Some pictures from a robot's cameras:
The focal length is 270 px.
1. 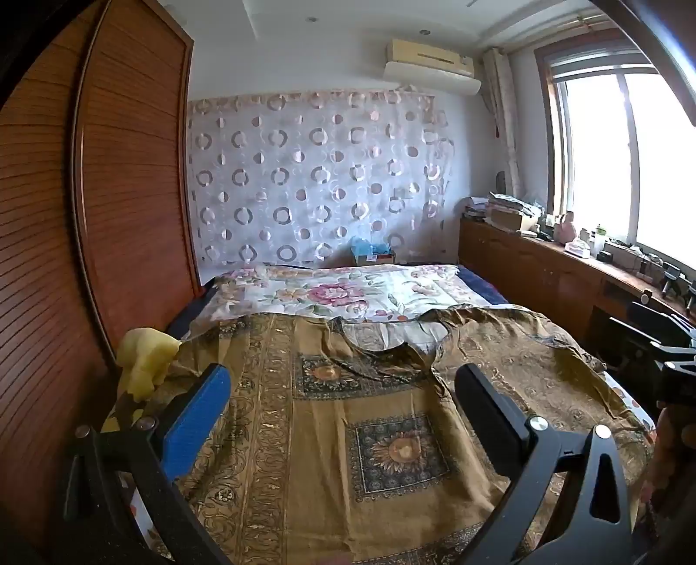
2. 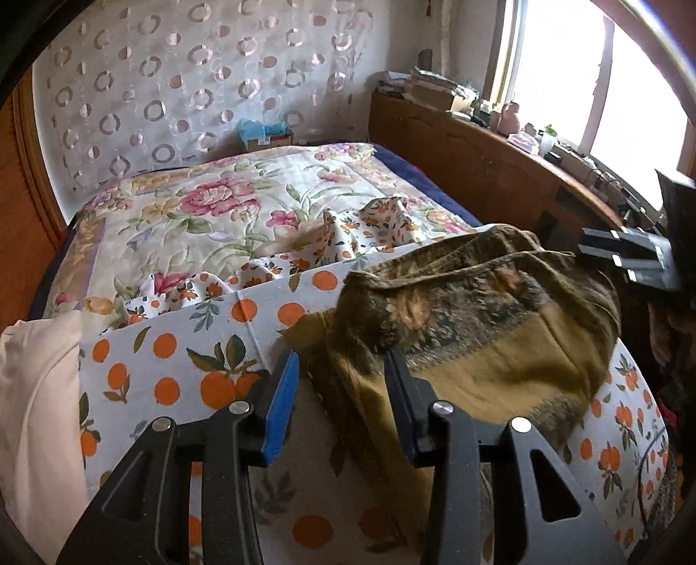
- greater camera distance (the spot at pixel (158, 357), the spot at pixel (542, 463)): The spot at pixel (158, 357)
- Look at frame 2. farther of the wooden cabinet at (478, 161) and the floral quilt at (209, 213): The wooden cabinet
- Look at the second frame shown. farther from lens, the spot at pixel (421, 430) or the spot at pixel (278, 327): The spot at pixel (278, 327)
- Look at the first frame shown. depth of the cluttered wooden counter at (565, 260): 4 feet
